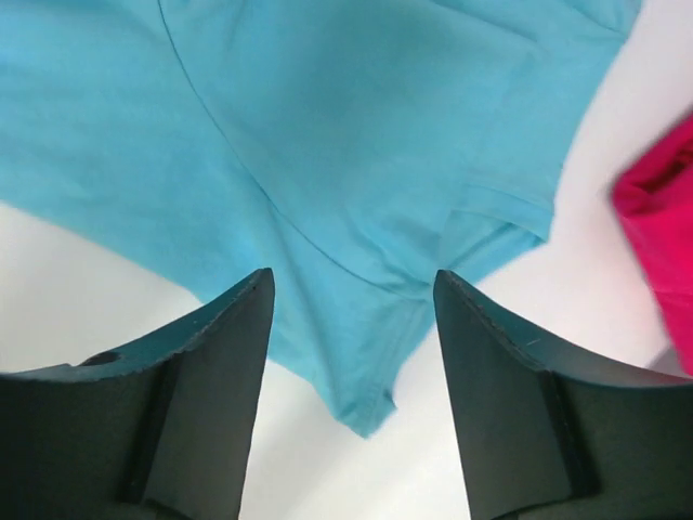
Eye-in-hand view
How far from the camera would you say the point at <546, 108> is?
Options: 24.6 centimeters | 51.7 centimeters | 108.8 centimeters
-> 24.6 centimeters
Distance from camera to the point at <508, 20>: does it exceed 30 centimeters?
Options: Yes | No
-> No
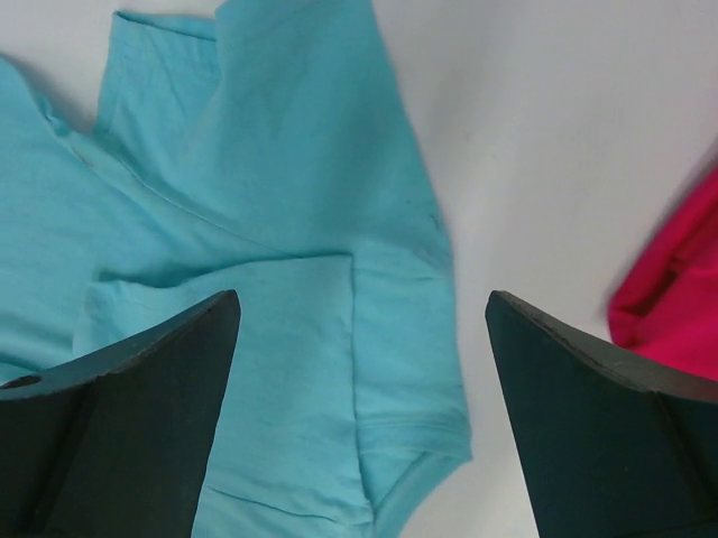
How far from the camera would you say the point at <635, 331> is?
Options: 46.8 centimeters | 23.8 centimeters
-> 23.8 centimeters
Distance from camera to the point at <497, 206>: does it exceed 50 centimeters?
Options: Yes | No
-> No
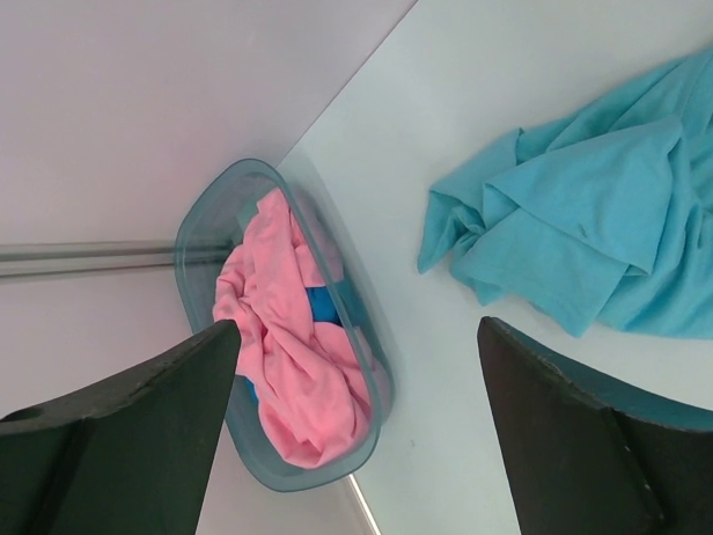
How far from the camera would you say the point at <304, 423> is?
Options: 85.4 centimeters | 47.9 centimeters
-> 47.9 centimeters
Distance from camera to the point at <700, 301>: does it exceed 60 centimeters?
Options: Yes | No
-> No
